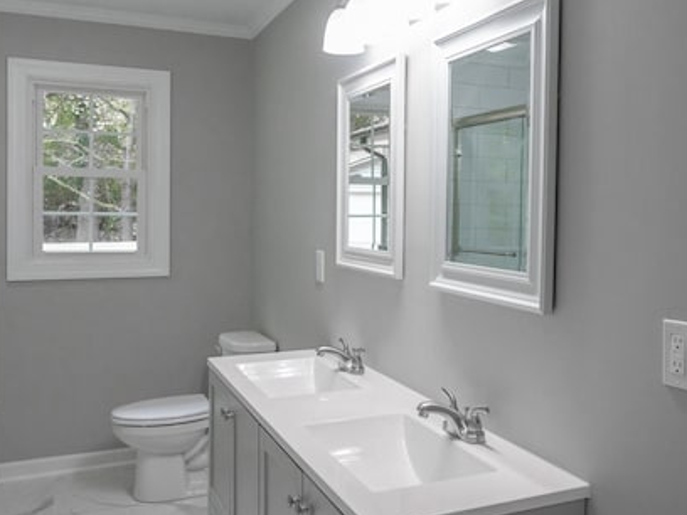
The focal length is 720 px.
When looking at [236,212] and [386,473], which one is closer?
[386,473]

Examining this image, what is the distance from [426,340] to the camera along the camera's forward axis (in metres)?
2.12

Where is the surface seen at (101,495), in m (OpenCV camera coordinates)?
(-1.17, 1.16, 3.67)

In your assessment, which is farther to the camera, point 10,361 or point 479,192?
point 10,361

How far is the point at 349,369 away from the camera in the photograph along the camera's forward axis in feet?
8.23

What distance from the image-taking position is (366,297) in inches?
101

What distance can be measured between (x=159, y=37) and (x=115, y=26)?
22cm

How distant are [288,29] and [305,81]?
40cm

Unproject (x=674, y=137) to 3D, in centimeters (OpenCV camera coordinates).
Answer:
(59, -21, 122)

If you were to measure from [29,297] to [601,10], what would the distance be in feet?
11.0

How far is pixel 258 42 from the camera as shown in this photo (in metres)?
4.02

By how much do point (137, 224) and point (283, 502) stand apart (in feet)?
8.61

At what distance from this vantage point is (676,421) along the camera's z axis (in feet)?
4.01

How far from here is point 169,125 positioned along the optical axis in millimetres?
4019

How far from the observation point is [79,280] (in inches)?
156

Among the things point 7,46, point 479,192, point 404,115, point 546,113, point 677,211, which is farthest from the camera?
point 7,46

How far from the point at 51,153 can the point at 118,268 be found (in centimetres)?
69

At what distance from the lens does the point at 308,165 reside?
125 inches

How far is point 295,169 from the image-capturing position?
11.0 feet

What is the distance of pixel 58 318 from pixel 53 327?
0.05m

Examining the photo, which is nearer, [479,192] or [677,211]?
[677,211]

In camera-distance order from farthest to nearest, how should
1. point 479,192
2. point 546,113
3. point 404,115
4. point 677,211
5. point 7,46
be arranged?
point 7,46
point 404,115
point 479,192
point 546,113
point 677,211

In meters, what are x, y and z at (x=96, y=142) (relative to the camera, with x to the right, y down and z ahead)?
(-1.32, -0.63, 3.99)
